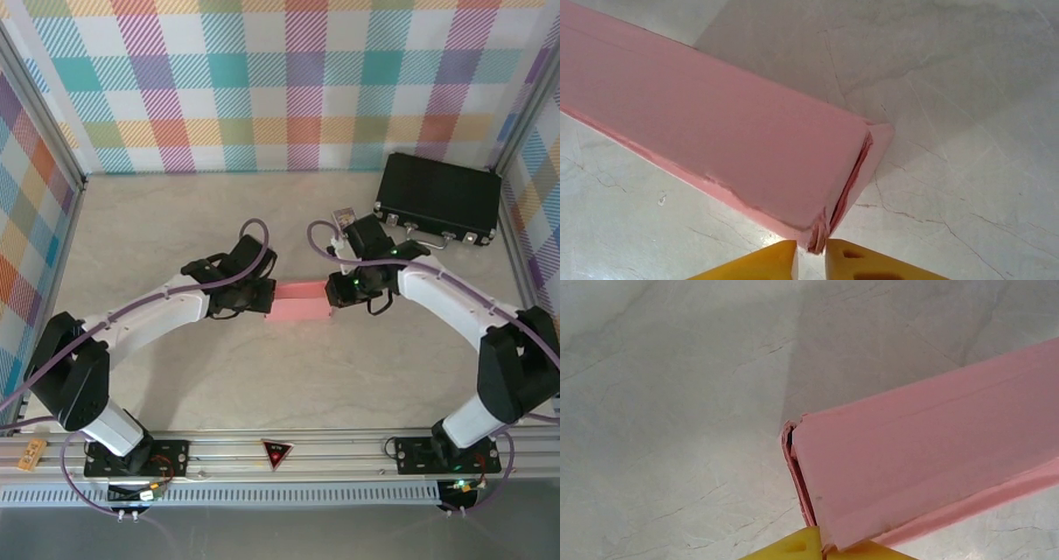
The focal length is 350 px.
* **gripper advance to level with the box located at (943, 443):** 0.012m
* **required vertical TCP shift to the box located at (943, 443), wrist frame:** 0.026m up
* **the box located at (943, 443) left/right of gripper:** right
